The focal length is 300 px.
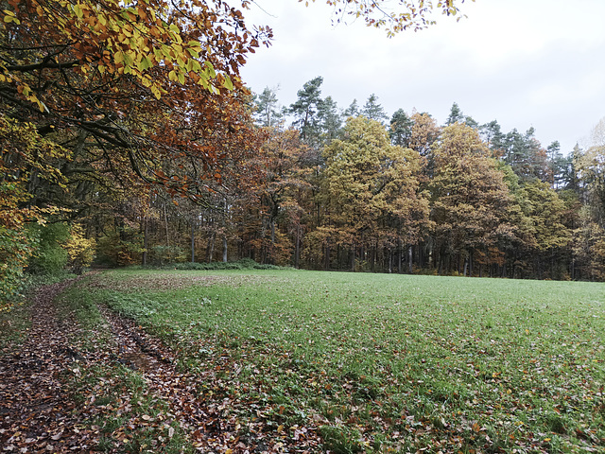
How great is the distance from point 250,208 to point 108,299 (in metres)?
20.6

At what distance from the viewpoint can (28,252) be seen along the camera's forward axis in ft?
24.4

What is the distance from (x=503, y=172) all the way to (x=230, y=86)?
39.8 m

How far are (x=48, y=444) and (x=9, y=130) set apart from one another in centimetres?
600

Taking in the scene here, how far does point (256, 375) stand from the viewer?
512 cm

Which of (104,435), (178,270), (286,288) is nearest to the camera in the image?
(104,435)

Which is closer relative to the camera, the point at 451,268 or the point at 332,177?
the point at 332,177

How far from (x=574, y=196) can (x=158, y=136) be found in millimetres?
47215

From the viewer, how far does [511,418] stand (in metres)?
3.78

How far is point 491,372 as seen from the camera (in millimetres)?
4996

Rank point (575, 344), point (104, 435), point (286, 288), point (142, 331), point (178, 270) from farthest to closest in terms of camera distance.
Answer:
point (178, 270) > point (286, 288) > point (142, 331) > point (575, 344) > point (104, 435)

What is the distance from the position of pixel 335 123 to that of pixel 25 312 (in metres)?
33.7

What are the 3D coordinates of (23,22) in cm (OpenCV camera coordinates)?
(-476, -349, 514)

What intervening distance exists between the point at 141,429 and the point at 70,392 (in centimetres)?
173

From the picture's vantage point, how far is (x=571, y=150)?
42.0 metres

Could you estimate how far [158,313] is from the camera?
9195mm

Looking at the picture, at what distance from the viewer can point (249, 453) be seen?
339 centimetres

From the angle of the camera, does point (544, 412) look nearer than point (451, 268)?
Yes

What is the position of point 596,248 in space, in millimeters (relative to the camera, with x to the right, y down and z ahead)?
(28181, 2042, 28953)

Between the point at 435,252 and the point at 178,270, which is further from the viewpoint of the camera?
the point at 435,252

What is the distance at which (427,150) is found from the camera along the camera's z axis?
3531 cm

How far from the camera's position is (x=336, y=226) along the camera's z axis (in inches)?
1305

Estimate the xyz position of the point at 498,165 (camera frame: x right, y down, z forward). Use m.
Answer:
(22.24, -7.02, 34.19)
